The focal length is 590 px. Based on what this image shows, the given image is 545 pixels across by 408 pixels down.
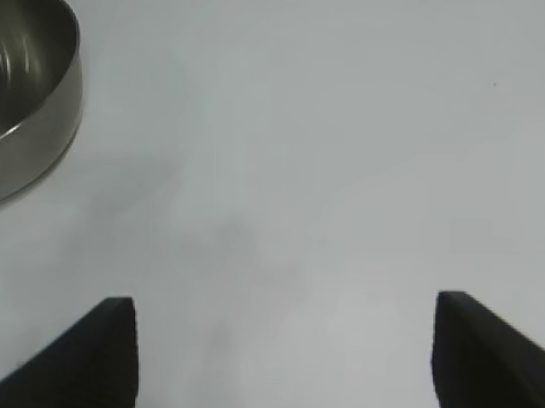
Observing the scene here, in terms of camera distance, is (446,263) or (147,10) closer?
(446,263)

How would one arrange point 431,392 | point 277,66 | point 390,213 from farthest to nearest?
1. point 277,66
2. point 390,213
3. point 431,392

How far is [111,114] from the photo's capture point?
41.5cm

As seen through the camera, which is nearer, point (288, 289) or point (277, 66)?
point (288, 289)

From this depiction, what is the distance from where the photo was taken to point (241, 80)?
1.442ft

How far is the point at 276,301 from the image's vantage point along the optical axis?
0.317m

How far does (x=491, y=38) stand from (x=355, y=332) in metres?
0.288

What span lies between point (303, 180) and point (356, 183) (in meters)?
0.033

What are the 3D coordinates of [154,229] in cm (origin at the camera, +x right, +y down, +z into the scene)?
(-6.9, 1.5, 34.8)

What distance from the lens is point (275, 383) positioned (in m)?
0.288

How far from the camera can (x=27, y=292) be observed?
323 millimetres

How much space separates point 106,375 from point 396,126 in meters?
0.333

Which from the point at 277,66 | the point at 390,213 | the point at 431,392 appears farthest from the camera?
the point at 277,66

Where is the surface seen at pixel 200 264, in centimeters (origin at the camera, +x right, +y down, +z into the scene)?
(-4.0, 3.4, 33.3)

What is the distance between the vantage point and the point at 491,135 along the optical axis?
39.7 centimetres

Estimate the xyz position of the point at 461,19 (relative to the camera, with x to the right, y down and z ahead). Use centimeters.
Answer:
(15.6, -15.3, 48.7)

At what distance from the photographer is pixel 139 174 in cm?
37.8

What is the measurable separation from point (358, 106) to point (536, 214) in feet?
0.452

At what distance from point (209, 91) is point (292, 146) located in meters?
0.083

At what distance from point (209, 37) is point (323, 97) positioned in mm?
116

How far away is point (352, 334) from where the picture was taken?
0.304 metres

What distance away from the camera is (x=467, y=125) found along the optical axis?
0.404m

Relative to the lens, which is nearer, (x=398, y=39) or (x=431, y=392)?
(x=431, y=392)
